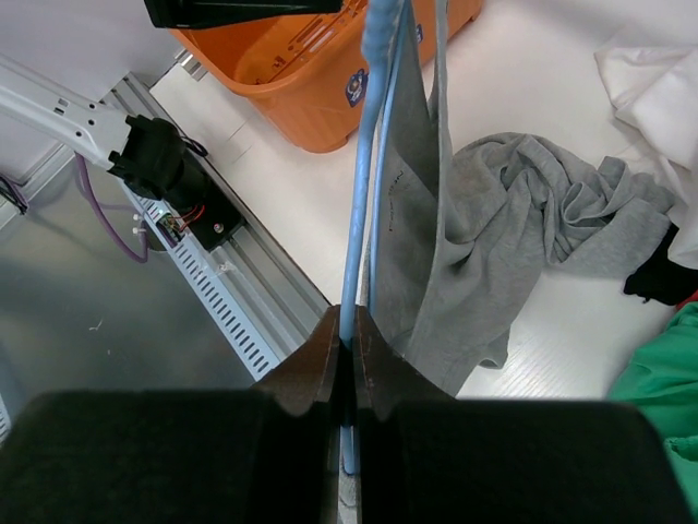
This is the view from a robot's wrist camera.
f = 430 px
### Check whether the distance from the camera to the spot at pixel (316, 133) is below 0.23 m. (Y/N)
N

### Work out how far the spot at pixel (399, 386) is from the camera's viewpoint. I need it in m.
Roughly 0.081 m

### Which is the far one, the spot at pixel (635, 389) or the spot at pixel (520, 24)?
The spot at pixel (520, 24)

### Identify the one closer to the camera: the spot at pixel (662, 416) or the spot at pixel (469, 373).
The spot at pixel (662, 416)

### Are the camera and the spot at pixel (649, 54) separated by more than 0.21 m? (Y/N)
Y

